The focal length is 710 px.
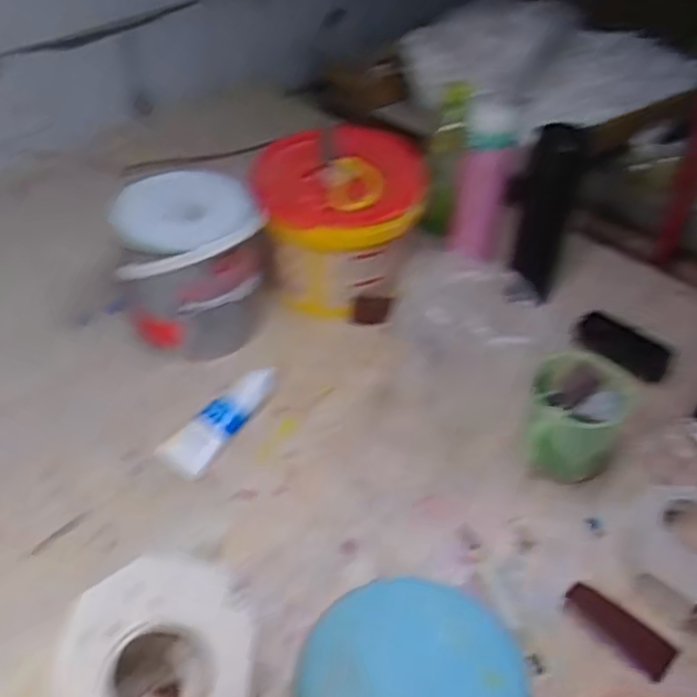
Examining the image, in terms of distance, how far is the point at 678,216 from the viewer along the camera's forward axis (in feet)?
3.79

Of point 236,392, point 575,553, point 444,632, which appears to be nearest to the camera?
point 444,632

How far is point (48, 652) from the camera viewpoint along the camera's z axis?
589 millimetres

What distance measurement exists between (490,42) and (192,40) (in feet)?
2.22

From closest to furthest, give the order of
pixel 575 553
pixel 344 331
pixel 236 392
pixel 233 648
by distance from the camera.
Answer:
1. pixel 233 648
2. pixel 575 553
3. pixel 236 392
4. pixel 344 331

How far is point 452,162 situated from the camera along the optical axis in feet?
3.31

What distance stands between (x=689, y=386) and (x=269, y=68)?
124.5 cm

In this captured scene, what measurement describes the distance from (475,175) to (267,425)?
53.6cm

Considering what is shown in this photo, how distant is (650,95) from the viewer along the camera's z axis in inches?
49.05

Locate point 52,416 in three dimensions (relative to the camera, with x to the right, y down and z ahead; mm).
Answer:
(-339, 78, 812)

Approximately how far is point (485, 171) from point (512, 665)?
719 mm

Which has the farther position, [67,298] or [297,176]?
[67,298]

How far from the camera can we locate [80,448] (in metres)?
0.76

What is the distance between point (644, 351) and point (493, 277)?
0.953 ft

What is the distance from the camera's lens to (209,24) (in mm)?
1510

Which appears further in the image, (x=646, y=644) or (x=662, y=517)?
(x=662, y=517)

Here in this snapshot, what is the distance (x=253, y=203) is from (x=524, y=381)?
0.37m

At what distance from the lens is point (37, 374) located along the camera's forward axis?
34.35 inches

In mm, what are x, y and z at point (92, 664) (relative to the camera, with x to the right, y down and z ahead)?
(-155, 191, 430)

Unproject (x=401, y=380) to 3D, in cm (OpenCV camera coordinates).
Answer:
(6.3, 3.8, 84.4)

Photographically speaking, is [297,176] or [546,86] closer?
[297,176]

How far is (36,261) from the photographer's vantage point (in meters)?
1.06

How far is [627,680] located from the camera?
1.966 feet
